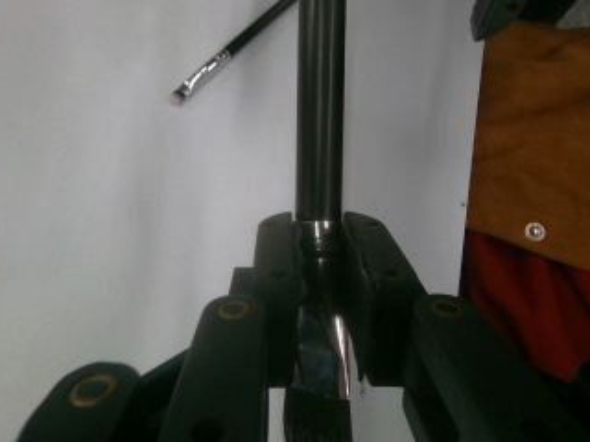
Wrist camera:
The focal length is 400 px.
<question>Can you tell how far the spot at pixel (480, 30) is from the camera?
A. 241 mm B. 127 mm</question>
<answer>B</answer>
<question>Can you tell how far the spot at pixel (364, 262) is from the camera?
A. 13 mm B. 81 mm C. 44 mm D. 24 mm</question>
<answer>B</answer>
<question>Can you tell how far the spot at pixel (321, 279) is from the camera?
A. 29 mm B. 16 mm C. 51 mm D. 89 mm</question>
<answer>D</answer>
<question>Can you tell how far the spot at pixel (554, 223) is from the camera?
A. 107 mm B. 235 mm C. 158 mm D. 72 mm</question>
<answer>B</answer>
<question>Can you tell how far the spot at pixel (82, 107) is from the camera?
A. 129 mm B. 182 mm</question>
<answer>B</answer>
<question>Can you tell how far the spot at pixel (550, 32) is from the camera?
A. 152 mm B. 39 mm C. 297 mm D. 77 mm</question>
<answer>C</answer>
